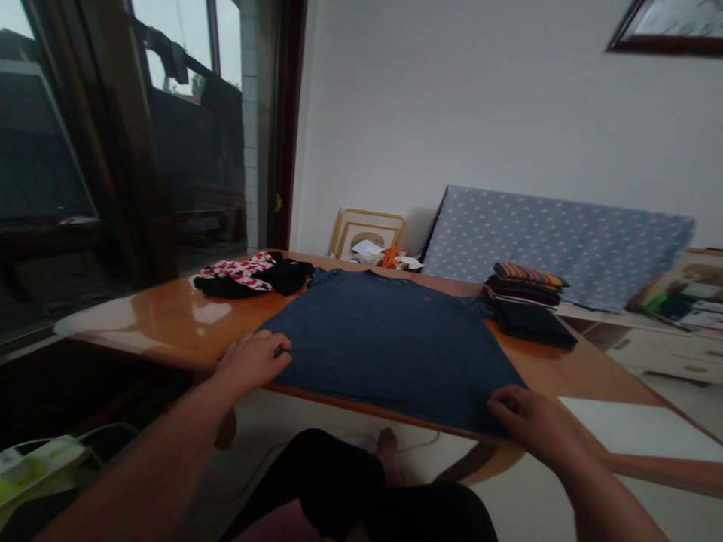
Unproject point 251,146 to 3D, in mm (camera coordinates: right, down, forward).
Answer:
(-619, -925, 1367)

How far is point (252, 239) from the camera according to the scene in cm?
165.1

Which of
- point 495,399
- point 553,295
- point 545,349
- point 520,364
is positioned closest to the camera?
point 495,399

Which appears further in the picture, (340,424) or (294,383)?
(340,424)

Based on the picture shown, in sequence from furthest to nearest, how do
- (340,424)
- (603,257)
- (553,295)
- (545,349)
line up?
(603,257) > (340,424) > (553,295) > (545,349)

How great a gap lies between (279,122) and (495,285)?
1.491 metres

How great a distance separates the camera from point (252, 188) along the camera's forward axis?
4.911ft

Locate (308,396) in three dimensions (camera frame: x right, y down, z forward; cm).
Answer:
(-8.7, 26.9, 37.5)

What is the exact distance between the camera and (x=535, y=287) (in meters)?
0.756

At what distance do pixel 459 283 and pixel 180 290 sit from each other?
962 mm

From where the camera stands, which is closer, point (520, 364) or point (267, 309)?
point (520, 364)

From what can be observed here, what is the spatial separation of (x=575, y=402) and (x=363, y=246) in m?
1.471

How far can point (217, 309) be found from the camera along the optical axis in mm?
589

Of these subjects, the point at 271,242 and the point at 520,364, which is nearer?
the point at 520,364

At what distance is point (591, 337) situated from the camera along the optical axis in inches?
62.04

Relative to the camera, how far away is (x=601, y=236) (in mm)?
1434

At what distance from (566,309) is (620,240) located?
0.604 metres

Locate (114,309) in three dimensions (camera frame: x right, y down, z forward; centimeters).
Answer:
(-57.3, 11.7, 53.1)

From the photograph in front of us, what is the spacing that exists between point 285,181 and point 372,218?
2.085 ft

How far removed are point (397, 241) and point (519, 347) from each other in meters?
1.285

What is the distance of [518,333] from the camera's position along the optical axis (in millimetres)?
643

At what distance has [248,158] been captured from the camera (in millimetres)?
1417

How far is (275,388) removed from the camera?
0.379m
